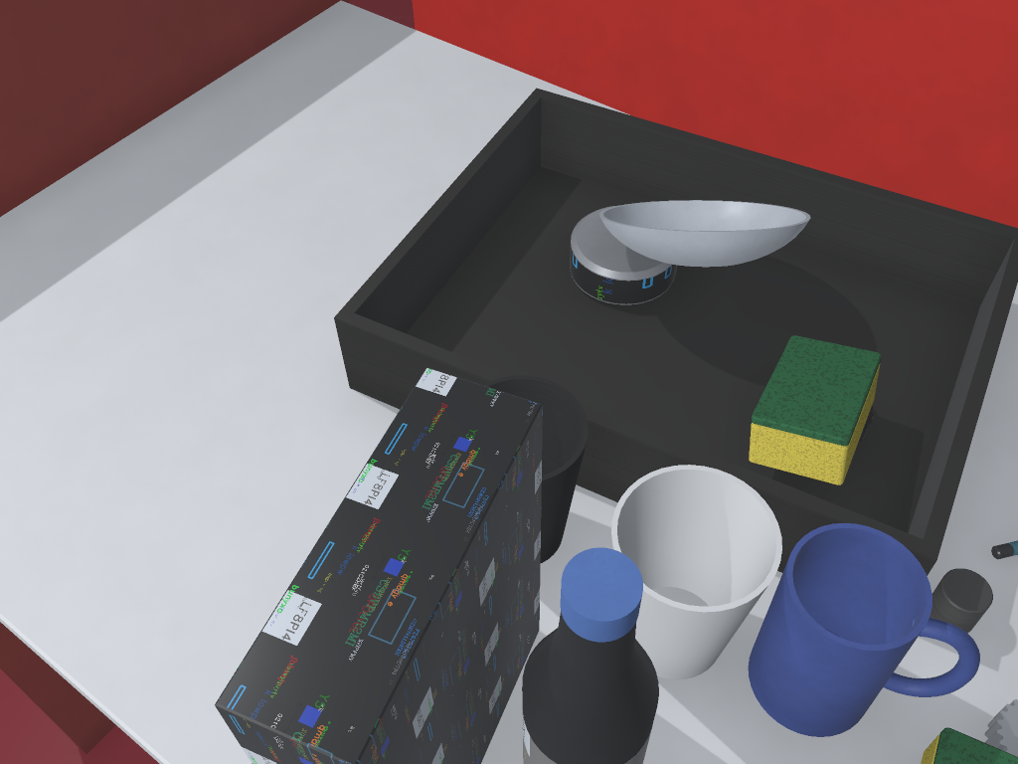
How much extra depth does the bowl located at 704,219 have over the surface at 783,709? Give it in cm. 23 cm
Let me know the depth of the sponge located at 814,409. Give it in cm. 61 cm
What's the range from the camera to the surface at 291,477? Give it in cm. 67 cm
